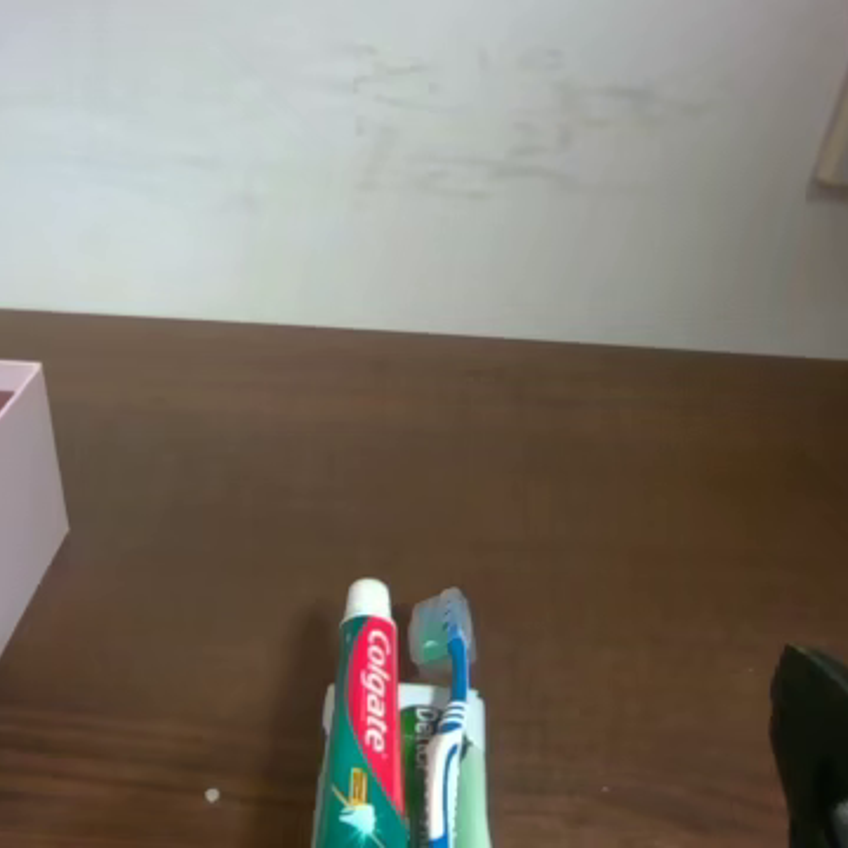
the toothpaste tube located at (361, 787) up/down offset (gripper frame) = 12 centimeters down
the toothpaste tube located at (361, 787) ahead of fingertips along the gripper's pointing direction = 8 centimeters
